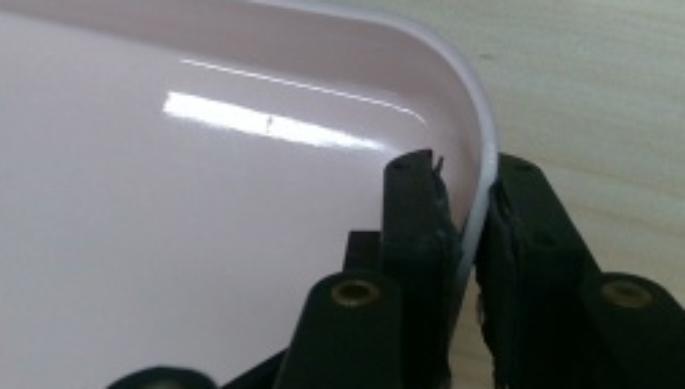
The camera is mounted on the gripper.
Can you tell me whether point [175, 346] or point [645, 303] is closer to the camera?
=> Point [645, 303].
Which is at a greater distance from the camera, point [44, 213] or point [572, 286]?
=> Point [44, 213].
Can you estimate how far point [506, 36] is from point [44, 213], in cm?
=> Roughly 15.4 cm.
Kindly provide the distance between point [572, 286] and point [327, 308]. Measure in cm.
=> Roughly 3.1 cm.
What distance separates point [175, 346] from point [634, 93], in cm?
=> Roughly 15.8 cm.
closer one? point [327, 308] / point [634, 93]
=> Point [327, 308].
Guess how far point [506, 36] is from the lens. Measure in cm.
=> Roughly 19.4 cm.
